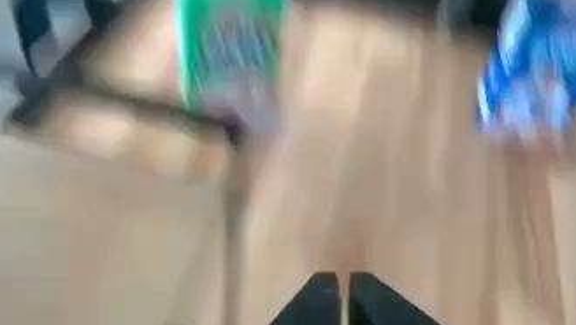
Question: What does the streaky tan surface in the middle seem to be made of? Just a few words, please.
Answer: Wood, or a wood-look material

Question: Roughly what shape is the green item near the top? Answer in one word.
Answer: Rectangular

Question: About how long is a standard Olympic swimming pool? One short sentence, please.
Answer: An Olympic swimming pool is 50 metres long.

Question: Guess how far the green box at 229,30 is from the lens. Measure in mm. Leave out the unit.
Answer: 412

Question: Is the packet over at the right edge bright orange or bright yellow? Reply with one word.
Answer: Blue

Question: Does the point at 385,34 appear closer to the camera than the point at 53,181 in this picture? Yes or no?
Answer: No

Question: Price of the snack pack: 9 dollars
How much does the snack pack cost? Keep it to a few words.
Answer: 9 dollars

